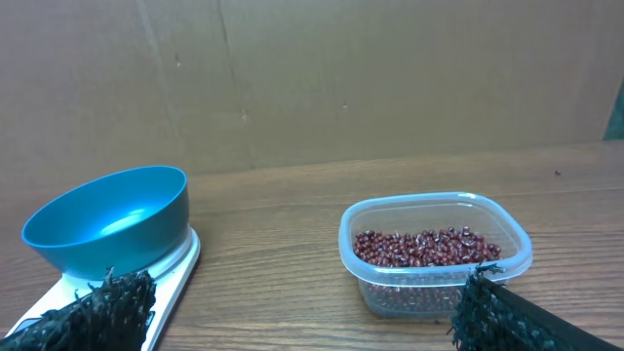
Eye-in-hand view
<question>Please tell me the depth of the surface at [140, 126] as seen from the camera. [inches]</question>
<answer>Approx. 24.6 in.</answer>
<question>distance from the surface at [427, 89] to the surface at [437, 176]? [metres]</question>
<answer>Approx. 0.158 m.</answer>
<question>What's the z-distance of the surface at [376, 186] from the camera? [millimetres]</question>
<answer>Approx. 522 mm.</answer>
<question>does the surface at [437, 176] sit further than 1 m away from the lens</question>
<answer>No.</answer>
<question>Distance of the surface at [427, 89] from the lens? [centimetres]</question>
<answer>Approx. 56.0 cm.</answer>
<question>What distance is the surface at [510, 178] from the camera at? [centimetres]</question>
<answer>Approx. 49.4 cm.</answer>
